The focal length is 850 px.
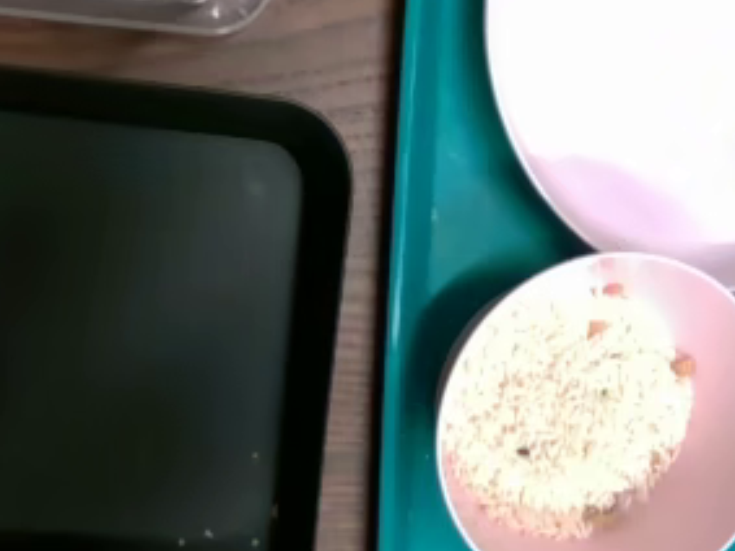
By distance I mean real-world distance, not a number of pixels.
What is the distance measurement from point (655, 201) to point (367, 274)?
110 millimetres

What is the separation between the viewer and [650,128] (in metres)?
0.32

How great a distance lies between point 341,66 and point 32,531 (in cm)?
19.8

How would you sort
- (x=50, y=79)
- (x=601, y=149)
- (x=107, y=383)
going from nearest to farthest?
(x=50, y=79)
(x=107, y=383)
(x=601, y=149)

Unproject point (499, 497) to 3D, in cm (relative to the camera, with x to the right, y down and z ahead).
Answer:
(4.8, 8.1, 30.6)

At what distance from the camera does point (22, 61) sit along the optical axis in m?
0.28

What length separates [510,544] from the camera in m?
0.30

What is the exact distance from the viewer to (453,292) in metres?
0.31

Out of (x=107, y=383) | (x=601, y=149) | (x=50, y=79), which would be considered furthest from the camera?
(x=601, y=149)

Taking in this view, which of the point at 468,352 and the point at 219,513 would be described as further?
the point at 219,513

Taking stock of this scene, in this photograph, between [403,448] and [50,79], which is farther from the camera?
[403,448]

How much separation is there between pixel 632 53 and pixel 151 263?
188mm

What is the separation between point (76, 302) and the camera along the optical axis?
0.29 metres

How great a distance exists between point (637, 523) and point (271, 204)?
178mm

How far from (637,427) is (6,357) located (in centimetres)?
22.8

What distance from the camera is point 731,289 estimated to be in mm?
315

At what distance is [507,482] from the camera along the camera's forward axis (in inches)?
12.05

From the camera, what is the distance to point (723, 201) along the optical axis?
1.064 ft

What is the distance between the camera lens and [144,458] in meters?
0.29

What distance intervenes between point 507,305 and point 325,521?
109 millimetres

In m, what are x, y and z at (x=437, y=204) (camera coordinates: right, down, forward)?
(0.025, -0.025, 0.310)

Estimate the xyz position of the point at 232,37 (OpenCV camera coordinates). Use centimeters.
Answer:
(-4.7, -8.1, 29.4)

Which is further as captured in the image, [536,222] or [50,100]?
[536,222]
